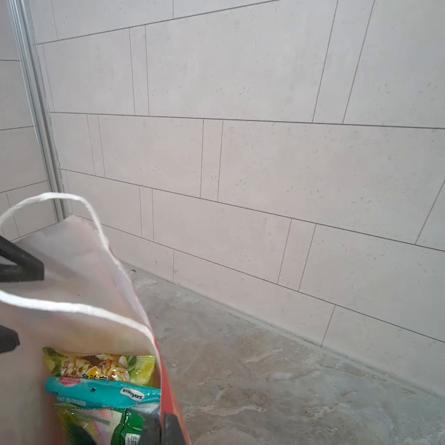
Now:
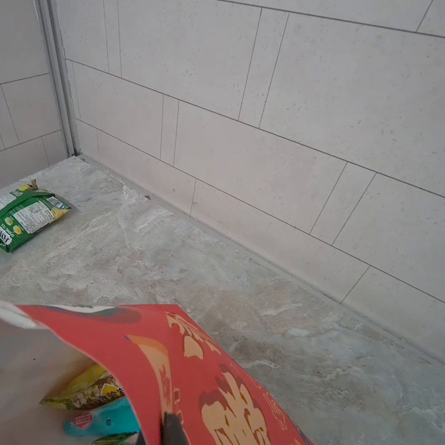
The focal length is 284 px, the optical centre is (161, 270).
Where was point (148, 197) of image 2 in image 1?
[133, 271]
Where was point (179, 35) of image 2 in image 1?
[147, 142]
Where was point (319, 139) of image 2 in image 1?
[266, 203]
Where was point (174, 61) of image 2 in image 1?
[145, 160]
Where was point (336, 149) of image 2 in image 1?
[280, 209]
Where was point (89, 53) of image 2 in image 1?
[79, 162]
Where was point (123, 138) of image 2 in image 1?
[109, 224]
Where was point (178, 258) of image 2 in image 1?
[162, 320]
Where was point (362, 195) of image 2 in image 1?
[311, 243]
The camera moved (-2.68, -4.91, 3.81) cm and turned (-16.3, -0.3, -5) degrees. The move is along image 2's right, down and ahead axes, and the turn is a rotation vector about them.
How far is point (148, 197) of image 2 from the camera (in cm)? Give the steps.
In image 1: (133, 271)
Lens distortion: small, but non-square pixels can throw off triangulation
Depth ≈ 66.7 cm
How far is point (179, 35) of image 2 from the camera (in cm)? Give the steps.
In image 1: (147, 142)
Lens distortion: small, but non-square pixels can throw off triangulation
Depth ≈ 45.1 cm
